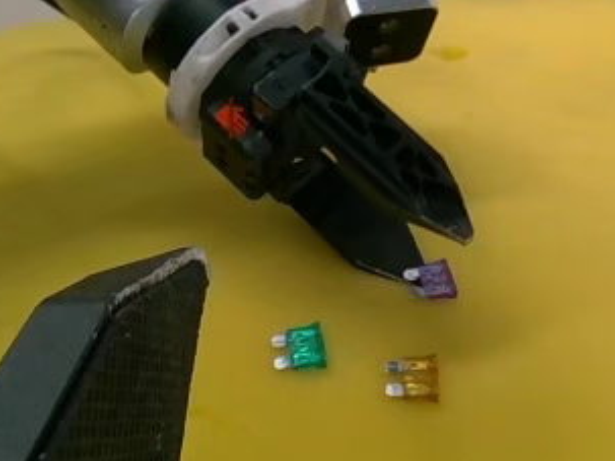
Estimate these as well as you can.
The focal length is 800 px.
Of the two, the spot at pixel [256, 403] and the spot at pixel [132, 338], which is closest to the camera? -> Weighing the spot at pixel [256, 403] against the spot at pixel [132, 338] for camera distance, the nearer is the spot at pixel [132, 338].
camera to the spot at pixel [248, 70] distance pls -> Along the camera's viewing axis, the spot at pixel [248, 70] is 10.9 in out.
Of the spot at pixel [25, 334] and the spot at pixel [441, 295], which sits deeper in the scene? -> Of the spot at pixel [25, 334] and the spot at pixel [441, 295], the camera is farther from the spot at pixel [441, 295].
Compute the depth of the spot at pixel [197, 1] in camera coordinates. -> From where the picture was taken, the spot at pixel [197, 1] is about 11.6 in away.
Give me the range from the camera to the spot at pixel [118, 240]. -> The spot at pixel [118, 240] sits 12.6 in from the camera.
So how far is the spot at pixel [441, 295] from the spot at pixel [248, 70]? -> The real-world distance between the spot at pixel [441, 295] and the spot at pixel [248, 70] is approximately 4.3 in.
